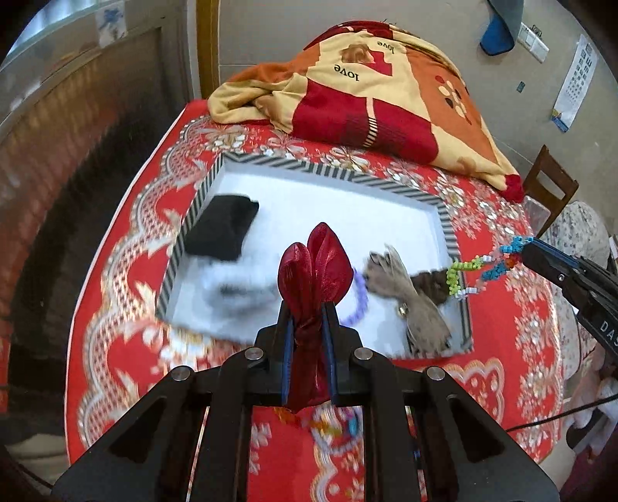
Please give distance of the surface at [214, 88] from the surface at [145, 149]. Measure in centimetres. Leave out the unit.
33.4
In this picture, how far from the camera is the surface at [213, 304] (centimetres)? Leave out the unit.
19.9
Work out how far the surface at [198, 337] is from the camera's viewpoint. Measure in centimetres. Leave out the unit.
20.9
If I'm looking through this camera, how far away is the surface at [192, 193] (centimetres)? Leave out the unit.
29.0
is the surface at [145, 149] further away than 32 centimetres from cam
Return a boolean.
True
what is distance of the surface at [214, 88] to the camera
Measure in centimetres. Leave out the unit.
58.4
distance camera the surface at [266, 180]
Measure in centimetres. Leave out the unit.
31.3
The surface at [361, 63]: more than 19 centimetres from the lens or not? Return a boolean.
True
